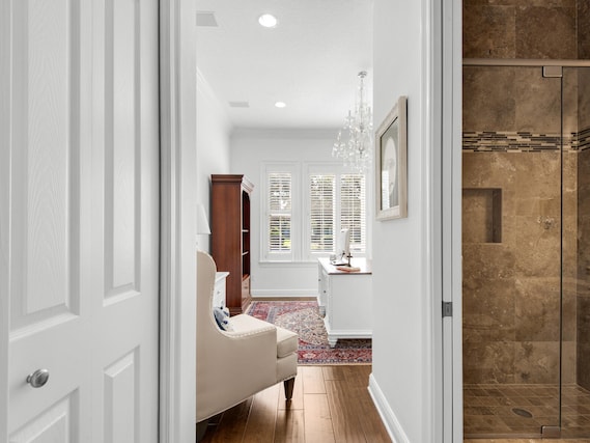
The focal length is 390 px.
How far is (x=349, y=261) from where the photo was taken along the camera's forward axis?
4.24 metres

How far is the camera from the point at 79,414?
1001mm

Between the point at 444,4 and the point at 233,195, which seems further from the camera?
the point at 233,195

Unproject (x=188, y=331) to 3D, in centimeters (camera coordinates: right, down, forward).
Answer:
(-45, 46, 165)

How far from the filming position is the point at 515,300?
260 cm

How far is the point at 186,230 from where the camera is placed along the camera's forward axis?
1.62 m

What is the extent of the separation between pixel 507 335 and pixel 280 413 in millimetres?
1603

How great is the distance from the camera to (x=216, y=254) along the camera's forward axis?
5.19m

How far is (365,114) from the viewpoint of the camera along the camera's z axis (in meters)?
4.61

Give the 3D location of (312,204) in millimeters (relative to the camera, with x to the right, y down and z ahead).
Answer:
(312, -290, 6763)

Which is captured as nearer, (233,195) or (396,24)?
(396,24)

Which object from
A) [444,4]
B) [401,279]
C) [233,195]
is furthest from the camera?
[233,195]

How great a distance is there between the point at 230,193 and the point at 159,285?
12.5ft

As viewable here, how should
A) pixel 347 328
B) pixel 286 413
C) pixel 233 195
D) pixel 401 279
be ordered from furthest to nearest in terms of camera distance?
pixel 233 195 > pixel 347 328 > pixel 286 413 > pixel 401 279

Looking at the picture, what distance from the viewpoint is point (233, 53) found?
12.5 ft

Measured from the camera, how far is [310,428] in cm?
225

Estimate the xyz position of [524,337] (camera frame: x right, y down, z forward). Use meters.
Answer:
(1.55, 0.78, 2.57)

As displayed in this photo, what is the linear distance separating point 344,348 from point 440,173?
258cm

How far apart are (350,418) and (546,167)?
2.08m

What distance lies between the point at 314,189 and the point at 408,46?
4.91 m

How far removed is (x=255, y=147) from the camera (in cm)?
669

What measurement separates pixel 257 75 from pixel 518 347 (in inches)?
142

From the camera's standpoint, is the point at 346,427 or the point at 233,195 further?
the point at 233,195
